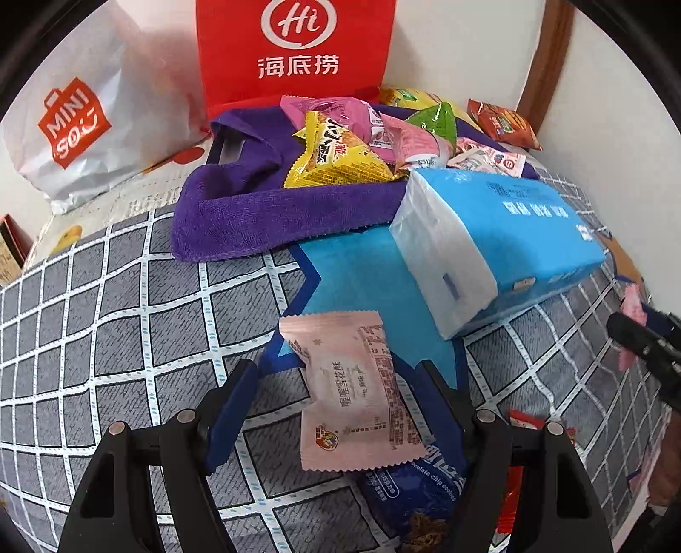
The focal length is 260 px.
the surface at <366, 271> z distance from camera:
15.6 cm.
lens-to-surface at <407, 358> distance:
12.9 cm.
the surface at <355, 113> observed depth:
18.5 cm.
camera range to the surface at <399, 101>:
29.3 cm.
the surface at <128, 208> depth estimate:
18.5 cm.
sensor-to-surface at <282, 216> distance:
14.0 cm.
